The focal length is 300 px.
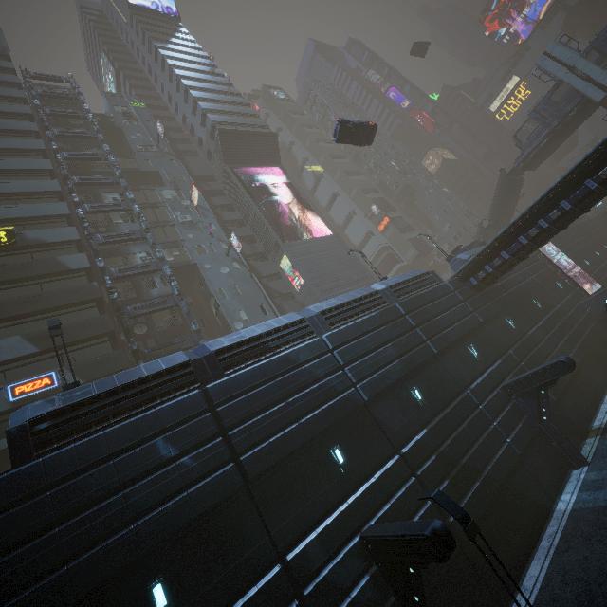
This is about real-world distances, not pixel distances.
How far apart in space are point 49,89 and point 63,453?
50446 mm

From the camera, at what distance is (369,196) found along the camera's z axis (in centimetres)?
6269

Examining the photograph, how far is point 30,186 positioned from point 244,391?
27.8m

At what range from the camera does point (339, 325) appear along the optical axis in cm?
1619

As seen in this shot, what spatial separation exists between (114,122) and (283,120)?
149 feet

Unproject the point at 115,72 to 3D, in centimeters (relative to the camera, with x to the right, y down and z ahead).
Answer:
(-3208, -3935, 5172)

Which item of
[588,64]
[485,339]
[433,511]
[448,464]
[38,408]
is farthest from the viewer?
[588,64]

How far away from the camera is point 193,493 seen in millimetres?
9297

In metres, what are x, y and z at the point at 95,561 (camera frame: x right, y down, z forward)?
(-5.32, 6.60, 7.75)

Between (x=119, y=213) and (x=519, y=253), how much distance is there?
115 ft

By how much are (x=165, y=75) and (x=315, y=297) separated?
4387 centimetres

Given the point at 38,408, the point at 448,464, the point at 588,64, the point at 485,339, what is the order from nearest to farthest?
the point at 38,408
the point at 448,464
the point at 485,339
the point at 588,64

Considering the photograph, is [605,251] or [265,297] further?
[605,251]

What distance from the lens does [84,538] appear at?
793 centimetres

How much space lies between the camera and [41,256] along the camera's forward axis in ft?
73.7

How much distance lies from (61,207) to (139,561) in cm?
2754

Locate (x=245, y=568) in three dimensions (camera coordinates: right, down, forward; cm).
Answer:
(-171, 776, 888)

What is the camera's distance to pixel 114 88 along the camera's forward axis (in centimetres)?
5512

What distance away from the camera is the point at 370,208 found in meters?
60.7

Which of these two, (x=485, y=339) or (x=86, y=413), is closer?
(x=86, y=413)

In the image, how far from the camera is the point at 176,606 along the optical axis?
26.1 feet

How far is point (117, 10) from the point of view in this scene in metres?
56.2
